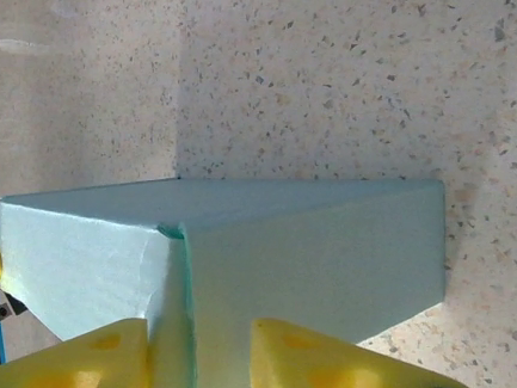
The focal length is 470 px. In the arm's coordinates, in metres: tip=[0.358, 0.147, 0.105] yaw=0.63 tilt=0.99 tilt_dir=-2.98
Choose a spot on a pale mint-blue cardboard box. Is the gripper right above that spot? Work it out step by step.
Pale mint-blue cardboard box: pixel (339, 258)
Spot straight below the gripper: (300, 307)
Offset right in the image ≈ -0.002 m
Offset up in the image ≈ 0.008 m
Image right, in the arm's axes = (cos(yaw), sin(yaw)) = (cos(0.63), sin(0.63)) = (0.808, 0.589)
Image up, in the arm's axes = (-sin(yaw), cos(yaw)) = (-0.589, 0.808)
Move = offset right · image right + offset up · image up = -0.002 · (0.808, 0.589) + 0.008 · (-0.589, 0.808) = (-0.006, 0.005) m
Target = tip + move = (0.358, 0.147) + (-0.006, 0.005) = (0.352, 0.152) m
Distance to move = √((-0.006)² + 0.005²) = 0.008 m
Lined up (within 0.02 m)? 0.008 < 0.02, so yes
